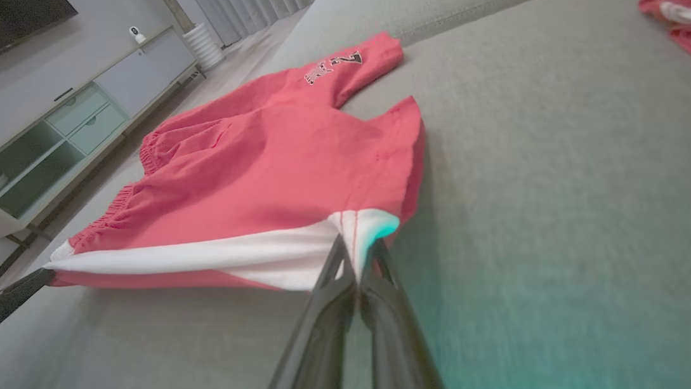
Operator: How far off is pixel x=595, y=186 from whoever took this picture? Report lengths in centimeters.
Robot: 12.6 centimeters
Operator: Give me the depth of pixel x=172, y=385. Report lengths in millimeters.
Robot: 161 millimeters
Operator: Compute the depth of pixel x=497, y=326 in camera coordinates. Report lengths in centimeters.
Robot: 10.8 centimeters
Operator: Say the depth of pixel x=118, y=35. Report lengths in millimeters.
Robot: 2732 millimeters
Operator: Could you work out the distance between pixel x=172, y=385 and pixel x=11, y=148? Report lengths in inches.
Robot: 96.5 inches
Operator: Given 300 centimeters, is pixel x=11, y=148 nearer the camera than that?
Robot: Yes
